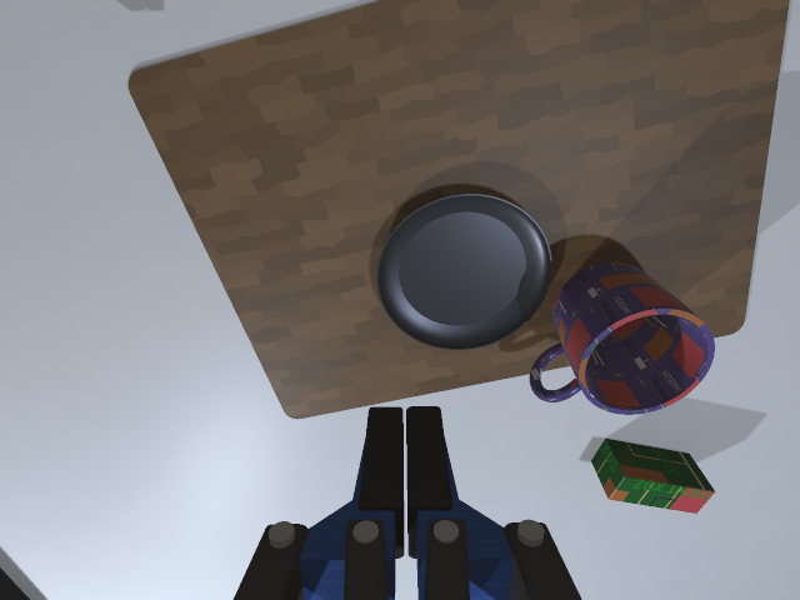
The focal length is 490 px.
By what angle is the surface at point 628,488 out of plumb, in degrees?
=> 90
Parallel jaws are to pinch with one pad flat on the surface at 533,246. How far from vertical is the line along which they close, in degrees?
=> 21
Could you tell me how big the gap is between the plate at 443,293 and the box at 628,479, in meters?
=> 0.191
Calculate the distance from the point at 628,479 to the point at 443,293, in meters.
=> 0.269
